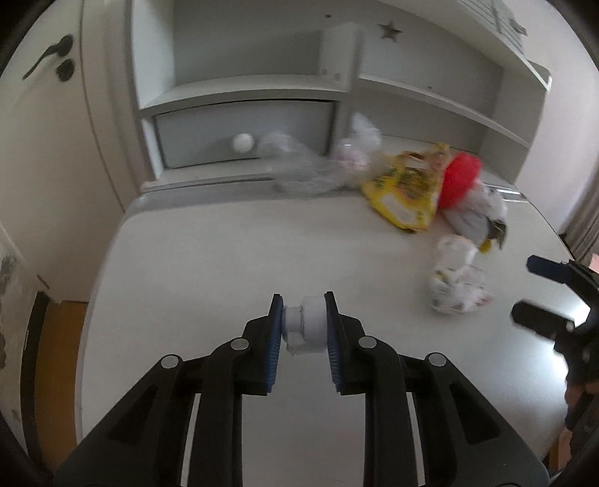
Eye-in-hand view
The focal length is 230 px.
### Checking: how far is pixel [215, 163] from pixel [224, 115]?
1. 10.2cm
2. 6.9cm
2. 6.9cm

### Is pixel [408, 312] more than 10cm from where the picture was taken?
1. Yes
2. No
1. Yes

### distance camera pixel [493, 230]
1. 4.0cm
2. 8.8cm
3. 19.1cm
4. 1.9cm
3. 19.1cm

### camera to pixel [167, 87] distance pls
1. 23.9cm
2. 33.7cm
1. 23.9cm

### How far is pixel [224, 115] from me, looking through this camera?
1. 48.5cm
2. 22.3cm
2. 22.3cm

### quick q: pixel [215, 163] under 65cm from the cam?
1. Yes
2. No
1. Yes

